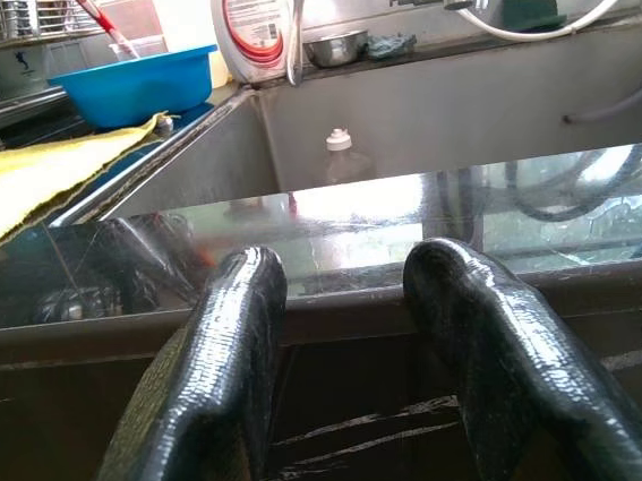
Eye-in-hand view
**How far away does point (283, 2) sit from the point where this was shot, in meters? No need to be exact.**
0.54 meters.

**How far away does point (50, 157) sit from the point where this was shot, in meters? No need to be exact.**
0.35 meters.

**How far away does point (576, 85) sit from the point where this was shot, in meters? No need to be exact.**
0.54 meters.

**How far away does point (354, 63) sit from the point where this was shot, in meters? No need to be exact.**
0.56 meters.

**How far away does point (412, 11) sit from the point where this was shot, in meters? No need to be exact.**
0.55 meters.

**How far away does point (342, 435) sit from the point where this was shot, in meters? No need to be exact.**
0.14 meters.

